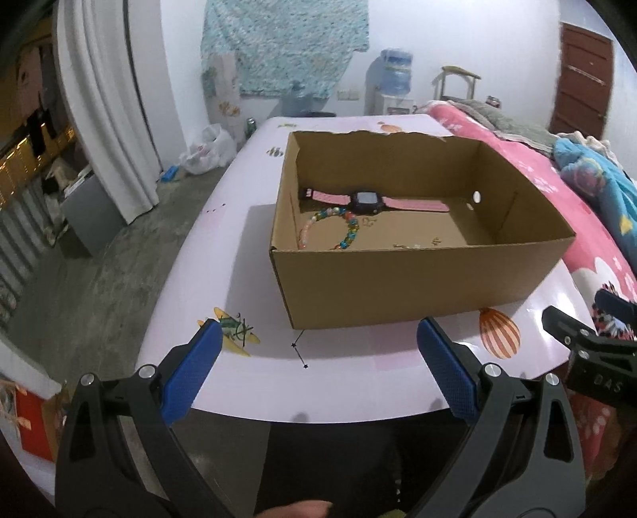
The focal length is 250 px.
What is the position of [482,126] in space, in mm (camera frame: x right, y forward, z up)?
(539, 597, 424)

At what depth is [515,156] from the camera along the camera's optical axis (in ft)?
1.483

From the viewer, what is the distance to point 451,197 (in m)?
0.368

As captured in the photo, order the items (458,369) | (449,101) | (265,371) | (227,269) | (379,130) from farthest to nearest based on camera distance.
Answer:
1. (449,101)
2. (379,130)
3. (227,269)
4. (265,371)
5. (458,369)

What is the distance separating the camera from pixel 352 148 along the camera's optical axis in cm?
31.0

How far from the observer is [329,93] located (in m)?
1.673

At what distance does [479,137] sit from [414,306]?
596 millimetres

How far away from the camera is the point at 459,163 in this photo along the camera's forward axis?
12.66 inches

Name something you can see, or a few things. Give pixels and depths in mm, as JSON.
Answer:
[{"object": "pale pink table", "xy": [223, 255], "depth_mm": 301}]

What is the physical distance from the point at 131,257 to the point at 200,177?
0.702 m

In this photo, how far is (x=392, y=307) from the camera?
20.3 centimetres

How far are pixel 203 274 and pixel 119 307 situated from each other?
875 mm

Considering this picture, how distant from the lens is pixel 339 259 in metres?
0.152

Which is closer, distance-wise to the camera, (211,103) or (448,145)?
(448,145)

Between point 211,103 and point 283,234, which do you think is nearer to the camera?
point 283,234

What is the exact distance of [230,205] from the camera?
1.221ft

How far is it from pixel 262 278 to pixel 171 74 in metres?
1.663

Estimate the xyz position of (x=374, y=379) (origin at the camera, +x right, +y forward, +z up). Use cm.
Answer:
(4.8, 19.5, -11.2)
